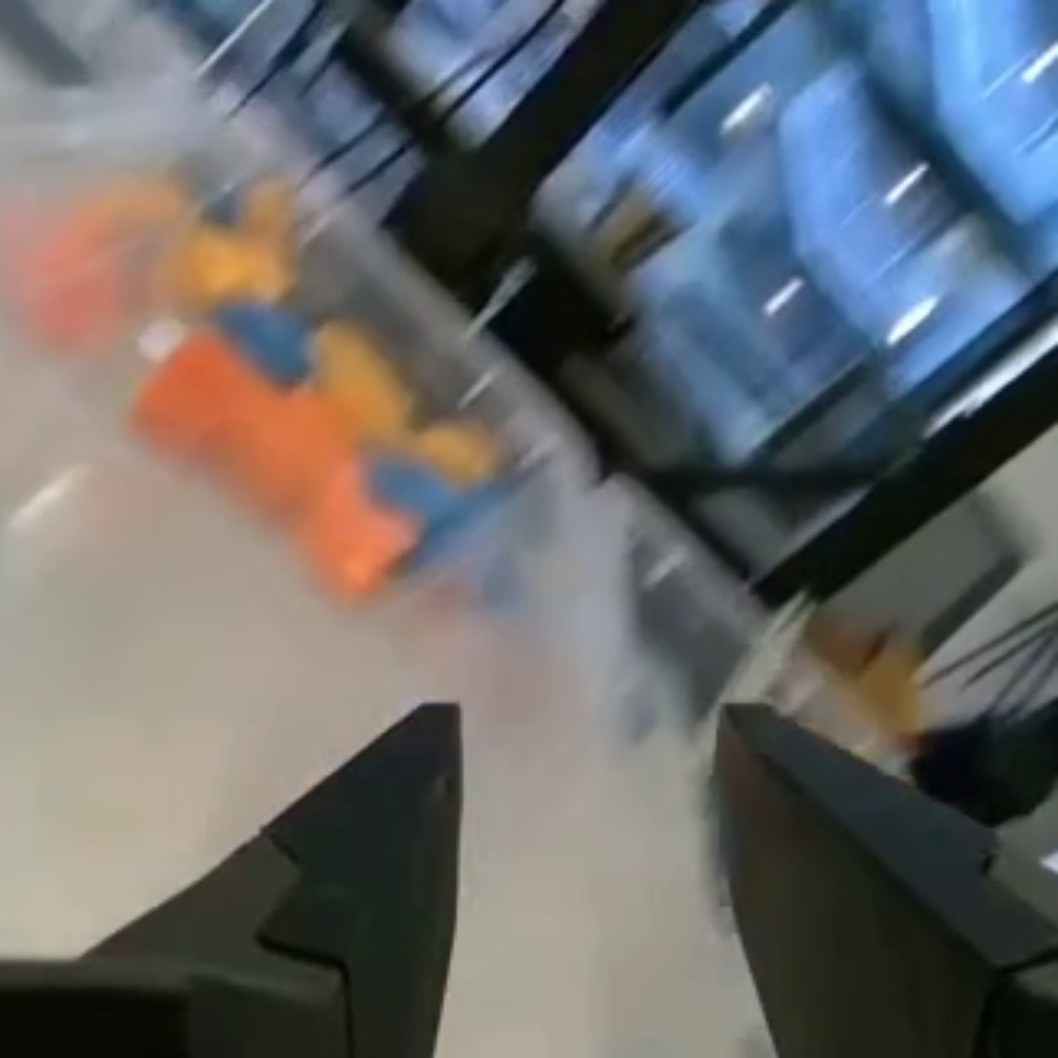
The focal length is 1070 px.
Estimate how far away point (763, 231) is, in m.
2.991
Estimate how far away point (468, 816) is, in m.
0.473
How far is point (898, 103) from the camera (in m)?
2.821
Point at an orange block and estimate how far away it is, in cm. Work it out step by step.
Location: (359, 540)
Edge pixels: (316, 500), (393, 577)
Size in the image = √((393 - 316)² + (577 - 500)²) = 109 px
Real size ≈ 5.4 cm
Distance from the camera = focal length × real size / size in the image = 1070 × 5.4 / 109 = 53.0 cm
